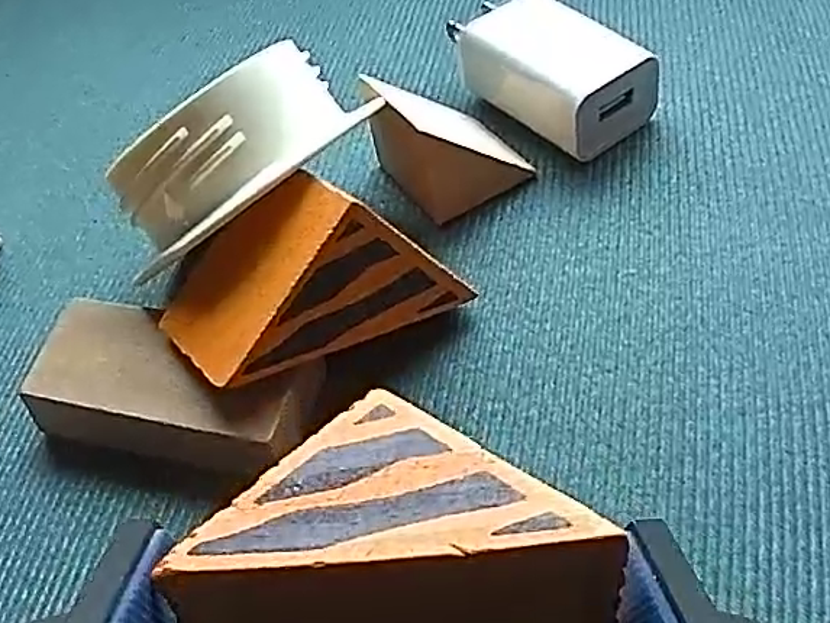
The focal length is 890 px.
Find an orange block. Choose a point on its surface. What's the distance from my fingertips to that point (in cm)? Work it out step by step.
Where the fingertips would meet: at (409, 549), depth ~ 12.9 cm
Orange block: at (391, 542), depth ~ 10.2 cm
Ahead = object depth - fingertip depth = 10.2 - 12.9 = -2.7 cm
Right of the fingertips ~ -0.2 cm
Down from the fingertips ~ -0.8 cm
Distance = sqrt(ahead**2 + right**2 + down**2) = sqrt((-2.7)**2 + (-0.2)**2 + (-0.8)**2) = 2.8 cm
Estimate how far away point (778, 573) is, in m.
0.13
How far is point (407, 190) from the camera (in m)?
0.21
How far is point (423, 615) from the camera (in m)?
0.10
